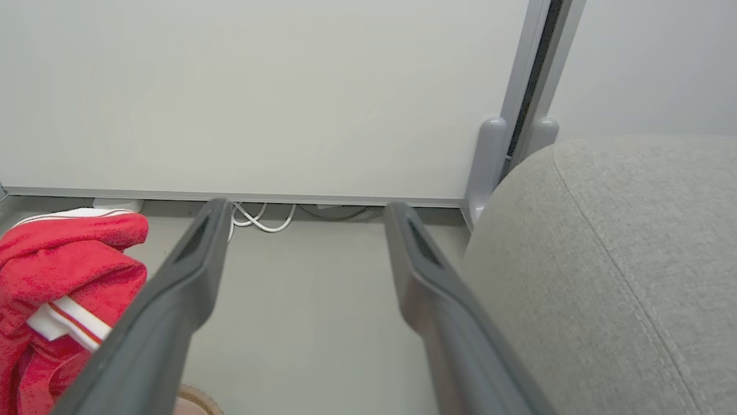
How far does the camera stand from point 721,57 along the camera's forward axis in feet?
1.99

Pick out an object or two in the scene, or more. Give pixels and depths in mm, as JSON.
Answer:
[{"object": "white partition", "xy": [202, 27], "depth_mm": 542}]

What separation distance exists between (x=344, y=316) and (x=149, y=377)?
58.7 cm

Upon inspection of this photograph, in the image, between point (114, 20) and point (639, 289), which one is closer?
point (639, 289)

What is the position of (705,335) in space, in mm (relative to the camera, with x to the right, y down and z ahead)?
(167, 63, 212)

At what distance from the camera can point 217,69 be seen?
1.911ft

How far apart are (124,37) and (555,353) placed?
66.5 cm

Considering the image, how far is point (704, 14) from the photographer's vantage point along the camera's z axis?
0.57 meters

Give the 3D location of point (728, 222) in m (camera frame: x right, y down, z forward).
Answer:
(0.223, 0.009, 0.266)

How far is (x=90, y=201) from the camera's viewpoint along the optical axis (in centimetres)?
77.6

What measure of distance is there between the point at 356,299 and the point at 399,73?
0.37m

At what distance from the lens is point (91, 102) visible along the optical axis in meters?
0.60

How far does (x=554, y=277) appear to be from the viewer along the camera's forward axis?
29.5 centimetres

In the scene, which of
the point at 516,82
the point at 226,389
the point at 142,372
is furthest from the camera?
the point at 516,82

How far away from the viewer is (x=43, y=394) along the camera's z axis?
0.21 m

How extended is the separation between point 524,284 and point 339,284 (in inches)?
15.78

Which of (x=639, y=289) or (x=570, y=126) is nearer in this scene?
(x=639, y=289)

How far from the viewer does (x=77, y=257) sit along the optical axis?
0.22 meters
